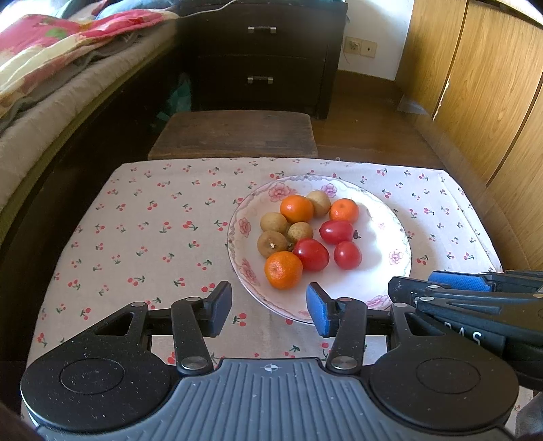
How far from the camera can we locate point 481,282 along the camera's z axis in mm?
121

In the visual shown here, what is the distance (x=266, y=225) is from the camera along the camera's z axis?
0.26 m

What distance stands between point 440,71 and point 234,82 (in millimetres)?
839

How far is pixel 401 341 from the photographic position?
6.5 cm

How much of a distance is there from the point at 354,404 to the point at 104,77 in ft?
1.72

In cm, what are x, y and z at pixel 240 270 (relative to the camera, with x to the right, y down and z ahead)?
(-2.6, 3.5, 21.5)

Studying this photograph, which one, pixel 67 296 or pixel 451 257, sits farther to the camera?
pixel 451 257

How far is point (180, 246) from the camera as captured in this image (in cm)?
26.3

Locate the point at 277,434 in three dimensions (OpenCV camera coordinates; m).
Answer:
(0.001, 0.040, 0.038)

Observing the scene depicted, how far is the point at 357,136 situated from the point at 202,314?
95.2 centimetres

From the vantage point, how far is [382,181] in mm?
344

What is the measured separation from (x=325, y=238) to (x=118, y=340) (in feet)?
0.72

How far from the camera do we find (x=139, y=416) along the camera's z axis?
0.04 meters

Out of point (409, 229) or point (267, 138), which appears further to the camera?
point (267, 138)

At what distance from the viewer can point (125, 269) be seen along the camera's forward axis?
0.24 metres

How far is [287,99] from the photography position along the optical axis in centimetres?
86.8

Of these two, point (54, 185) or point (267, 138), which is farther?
point (267, 138)
